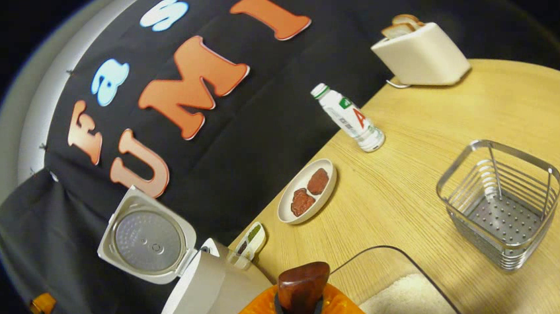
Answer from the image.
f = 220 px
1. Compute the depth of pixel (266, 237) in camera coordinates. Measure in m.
0.577 m
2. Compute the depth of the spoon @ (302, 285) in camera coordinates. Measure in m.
0.090 m
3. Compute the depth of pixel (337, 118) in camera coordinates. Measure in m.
0.413 m
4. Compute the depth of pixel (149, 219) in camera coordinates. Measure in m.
0.438 m
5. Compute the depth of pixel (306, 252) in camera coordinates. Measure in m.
0.376 m
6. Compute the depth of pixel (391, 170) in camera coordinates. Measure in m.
0.349 m
